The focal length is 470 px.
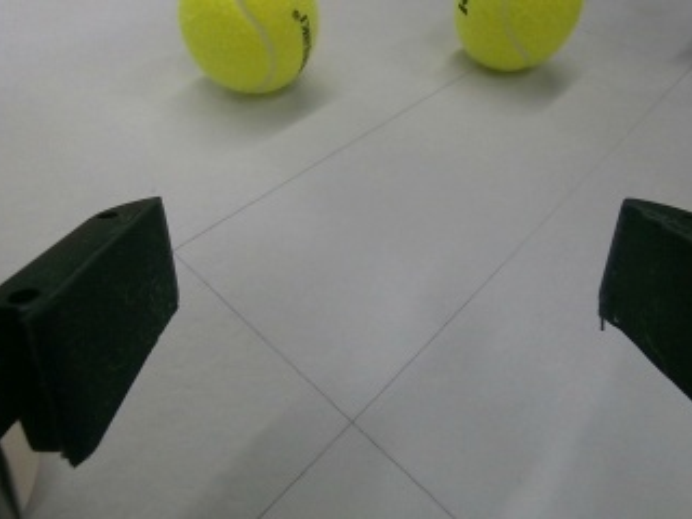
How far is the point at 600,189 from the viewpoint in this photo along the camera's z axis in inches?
8.20

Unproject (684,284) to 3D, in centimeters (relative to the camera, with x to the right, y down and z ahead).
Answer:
(5.4, 0.4, 7.3)

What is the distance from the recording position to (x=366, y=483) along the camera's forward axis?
122mm

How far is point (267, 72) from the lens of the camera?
220mm

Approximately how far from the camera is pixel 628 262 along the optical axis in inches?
3.32

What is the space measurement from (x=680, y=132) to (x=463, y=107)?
114 millimetres

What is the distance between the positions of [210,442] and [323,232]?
0.09m

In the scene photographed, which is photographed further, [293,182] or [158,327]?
[293,182]

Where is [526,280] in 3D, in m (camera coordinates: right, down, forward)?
(0.067, 0.008, 0.171)

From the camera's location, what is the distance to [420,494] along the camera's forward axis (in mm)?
121

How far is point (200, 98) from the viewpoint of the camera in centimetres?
24.3

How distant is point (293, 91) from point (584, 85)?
0.555ft

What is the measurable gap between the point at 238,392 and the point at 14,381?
80mm

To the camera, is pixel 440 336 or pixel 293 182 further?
pixel 293 182

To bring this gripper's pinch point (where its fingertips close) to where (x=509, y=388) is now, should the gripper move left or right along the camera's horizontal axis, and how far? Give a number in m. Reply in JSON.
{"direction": "right", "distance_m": 0.042}

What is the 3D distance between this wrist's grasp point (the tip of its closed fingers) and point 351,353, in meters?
0.05

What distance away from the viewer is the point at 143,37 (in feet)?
0.93

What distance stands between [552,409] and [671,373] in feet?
0.22

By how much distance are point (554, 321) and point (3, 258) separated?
0.19m

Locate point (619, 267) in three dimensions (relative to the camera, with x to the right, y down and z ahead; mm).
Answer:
(51, 1, 86)

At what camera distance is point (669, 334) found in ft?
0.25

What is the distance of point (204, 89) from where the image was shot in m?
0.25

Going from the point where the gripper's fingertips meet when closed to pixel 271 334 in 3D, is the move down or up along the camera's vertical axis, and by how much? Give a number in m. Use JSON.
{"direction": "down", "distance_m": 0.029}

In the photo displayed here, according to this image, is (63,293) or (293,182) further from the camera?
(293,182)

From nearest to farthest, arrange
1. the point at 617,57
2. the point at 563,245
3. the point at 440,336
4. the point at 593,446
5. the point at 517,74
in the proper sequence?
the point at 593,446
the point at 440,336
the point at 563,245
the point at 517,74
the point at 617,57

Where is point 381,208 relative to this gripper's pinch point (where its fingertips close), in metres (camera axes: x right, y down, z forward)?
(0.007, -0.016, 0.085)

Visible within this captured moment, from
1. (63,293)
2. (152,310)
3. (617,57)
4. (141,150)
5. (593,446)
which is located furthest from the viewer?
(617,57)
